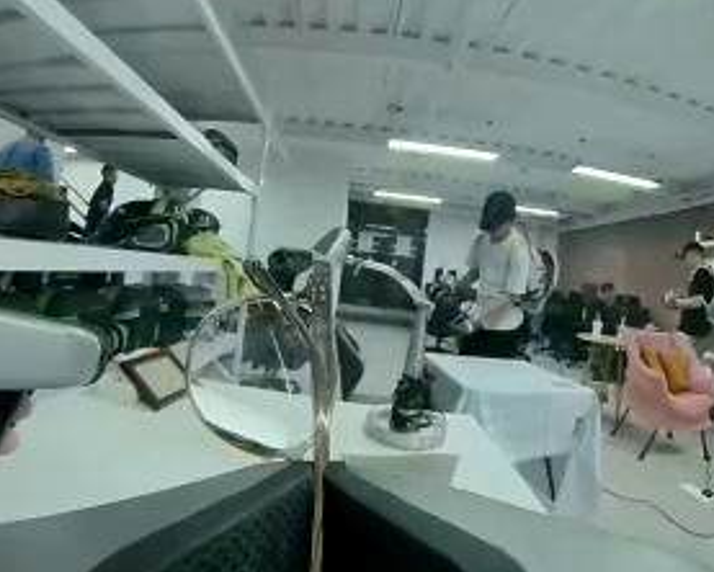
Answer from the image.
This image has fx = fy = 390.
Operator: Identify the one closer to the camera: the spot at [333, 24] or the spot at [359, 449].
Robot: the spot at [359, 449]
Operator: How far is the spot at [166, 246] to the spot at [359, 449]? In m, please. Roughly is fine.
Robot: 1.2 meters
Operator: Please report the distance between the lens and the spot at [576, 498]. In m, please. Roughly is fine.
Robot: 1.5 meters
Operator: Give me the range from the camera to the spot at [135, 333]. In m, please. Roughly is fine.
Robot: 1.2 meters
